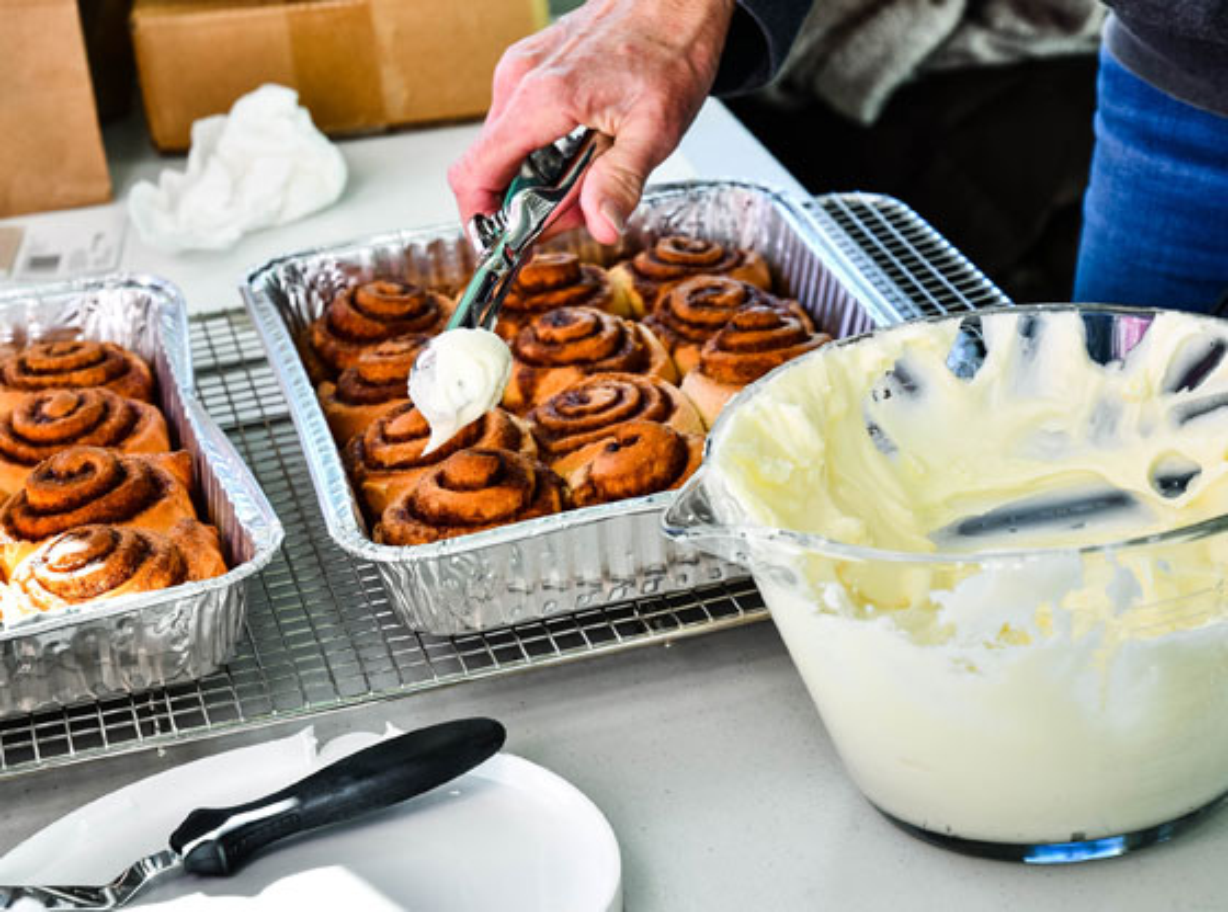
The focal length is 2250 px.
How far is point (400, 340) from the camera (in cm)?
126.5
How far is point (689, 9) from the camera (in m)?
1.175
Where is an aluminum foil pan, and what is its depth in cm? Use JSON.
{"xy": [564, 538], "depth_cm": 102.6}
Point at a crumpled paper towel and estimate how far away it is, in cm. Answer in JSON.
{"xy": [242, 176], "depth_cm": 151.9}
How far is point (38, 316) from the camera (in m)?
1.297
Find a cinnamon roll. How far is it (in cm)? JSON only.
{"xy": [112, 564], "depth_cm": 102.8}
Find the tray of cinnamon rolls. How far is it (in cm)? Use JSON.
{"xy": [560, 397], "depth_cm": 120.0}
